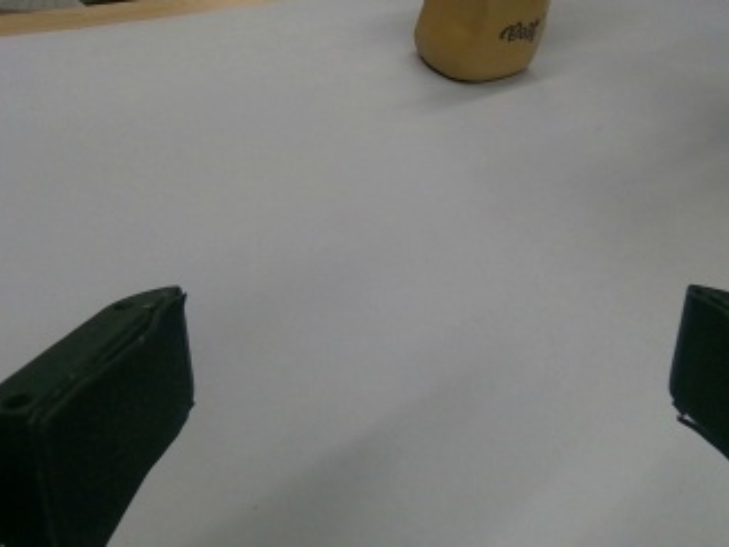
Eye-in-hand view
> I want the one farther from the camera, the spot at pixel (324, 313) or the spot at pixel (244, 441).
The more distant is the spot at pixel (324, 313).
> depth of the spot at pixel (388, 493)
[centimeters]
Close to 14.0 centimetres.
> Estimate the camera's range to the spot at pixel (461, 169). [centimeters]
Depth: 25.4 centimetres.
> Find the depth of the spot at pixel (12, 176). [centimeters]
Approximately 22.2 centimetres.
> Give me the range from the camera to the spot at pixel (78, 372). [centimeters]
6.4 centimetres or so.
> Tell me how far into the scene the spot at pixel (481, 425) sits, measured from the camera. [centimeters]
Looks like 15.6 centimetres.
